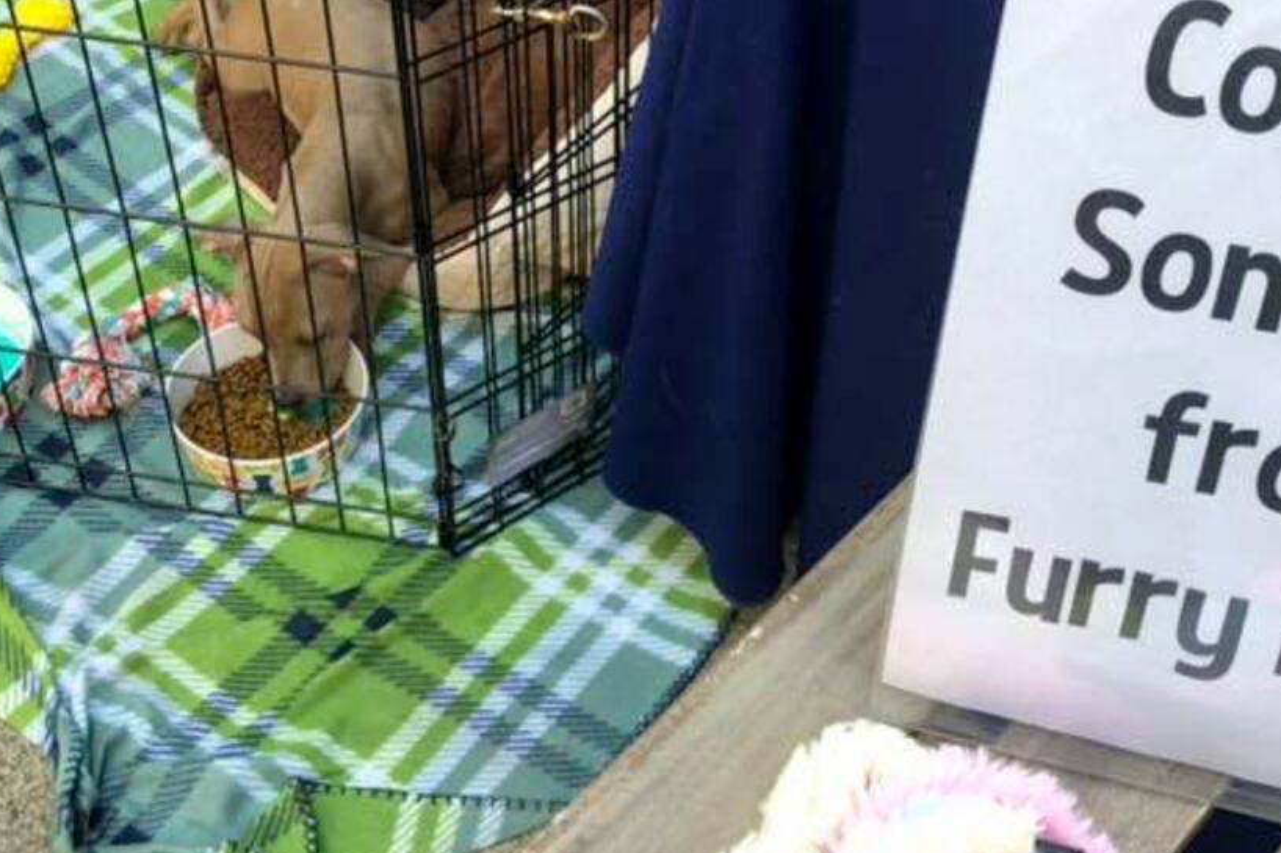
The scene depth at the green plaid blanket near x=88, y=595 is 6 ft.
The camera's distance to the brown puppy near x=328, y=157 comes out to 7 ft.
From where the picture was taken, the bowl of dry kibble near x=259, y=420 is about 7 ft away.
